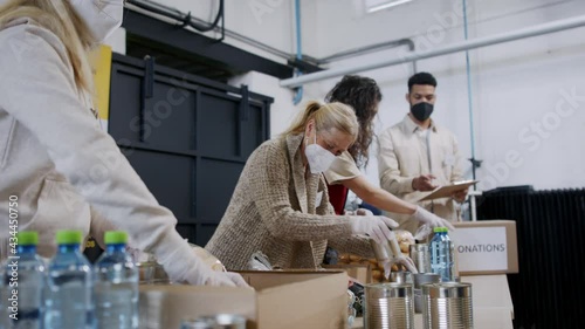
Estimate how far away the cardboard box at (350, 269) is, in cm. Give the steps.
Edges: (322, 266), (370, 267)
Physical span ~ 14.4 cm
Apparent span = sqrt((370 - 322)**2 + (267 - 266)**2) = 48 px
Focal length ~ 510 px
Depth = focal length * physical span / apparent span = 510 * 14.4 / 48 = 153.0 cm
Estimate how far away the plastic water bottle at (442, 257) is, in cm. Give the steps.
Edges: (439, 227), (444, 282)
Physical span ~ 17.5 cm
Apparent span = sqrt((444 - 439)**2 + (282 - 227)**2) = 55 px
Depth = focal length * physical span / apparent span = 510 * 17.5 / 55 = 162.3 cm
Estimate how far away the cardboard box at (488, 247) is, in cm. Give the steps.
Edges: (451, 238), (517, 238)
Physical span ~ 28.3 cm
Apparent span = 517 - 451 = 66 px
Depth = focal length * physical span / apparent span = 510 * 28.3 / 66 = 218.7 cm
